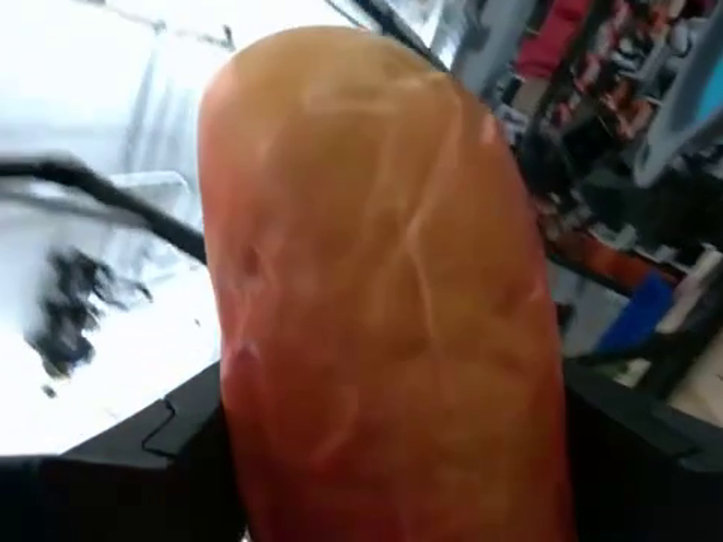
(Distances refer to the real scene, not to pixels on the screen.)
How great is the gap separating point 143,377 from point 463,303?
3.79m

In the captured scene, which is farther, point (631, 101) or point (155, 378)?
point (155, 378)

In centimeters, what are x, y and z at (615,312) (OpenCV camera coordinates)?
(136.5, 22.4, 268.4)

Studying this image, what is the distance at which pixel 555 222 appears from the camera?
53.4 centimetres

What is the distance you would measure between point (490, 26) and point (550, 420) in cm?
415.6

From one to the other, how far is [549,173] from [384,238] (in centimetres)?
55.0

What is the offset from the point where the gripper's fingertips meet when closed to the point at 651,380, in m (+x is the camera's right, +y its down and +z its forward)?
(0.375, 0.124, 0.544)

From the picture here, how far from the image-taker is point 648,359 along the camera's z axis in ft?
2.08

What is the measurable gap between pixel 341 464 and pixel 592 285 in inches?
114.13

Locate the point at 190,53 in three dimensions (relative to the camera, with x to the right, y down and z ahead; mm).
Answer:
(-1072, -1360, 2979)

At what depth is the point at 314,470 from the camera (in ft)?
0.21

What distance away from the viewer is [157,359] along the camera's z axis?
136.61 inches

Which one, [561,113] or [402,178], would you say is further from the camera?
[561,113]

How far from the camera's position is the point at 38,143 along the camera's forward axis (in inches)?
102.23

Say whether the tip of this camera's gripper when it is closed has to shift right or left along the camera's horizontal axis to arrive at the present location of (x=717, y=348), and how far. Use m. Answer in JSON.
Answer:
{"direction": "right", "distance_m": 0.414}

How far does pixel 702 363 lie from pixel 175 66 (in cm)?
315.0

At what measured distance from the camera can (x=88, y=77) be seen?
262.1 centimetres

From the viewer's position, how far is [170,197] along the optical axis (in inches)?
133.81

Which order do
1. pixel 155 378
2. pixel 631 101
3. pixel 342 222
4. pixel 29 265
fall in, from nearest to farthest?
pixel 342 222
pixel 631 101
pixel 29 265
pixel 155 378

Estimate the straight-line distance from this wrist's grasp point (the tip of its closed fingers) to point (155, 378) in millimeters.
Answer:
3773

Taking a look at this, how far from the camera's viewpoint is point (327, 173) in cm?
6.1

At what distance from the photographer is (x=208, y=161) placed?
0.226 feet

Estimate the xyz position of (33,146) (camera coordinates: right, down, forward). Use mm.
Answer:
(-1817, -689, 2584)

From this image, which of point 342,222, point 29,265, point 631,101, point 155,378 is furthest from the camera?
point 155,378

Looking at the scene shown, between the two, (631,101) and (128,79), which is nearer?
(631,101)

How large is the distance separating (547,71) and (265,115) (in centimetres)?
232.4

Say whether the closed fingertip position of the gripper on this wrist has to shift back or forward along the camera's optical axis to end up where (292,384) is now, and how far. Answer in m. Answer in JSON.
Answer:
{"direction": "back", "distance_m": 0.046}
